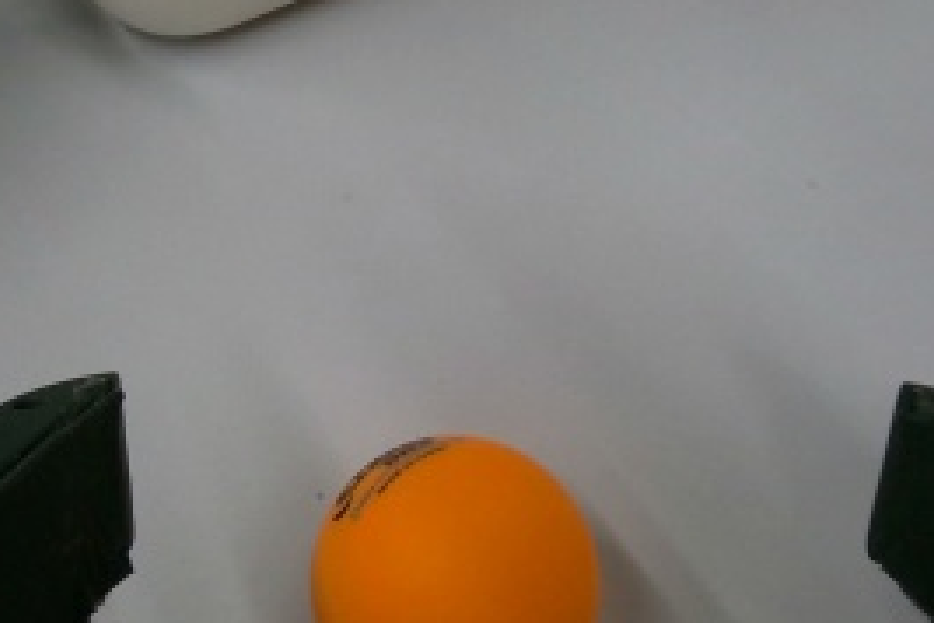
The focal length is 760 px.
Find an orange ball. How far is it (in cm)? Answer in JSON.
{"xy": [456, 561], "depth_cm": 9.1}
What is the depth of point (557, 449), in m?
0.137
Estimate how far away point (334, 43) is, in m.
0.209
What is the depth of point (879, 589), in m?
0.119
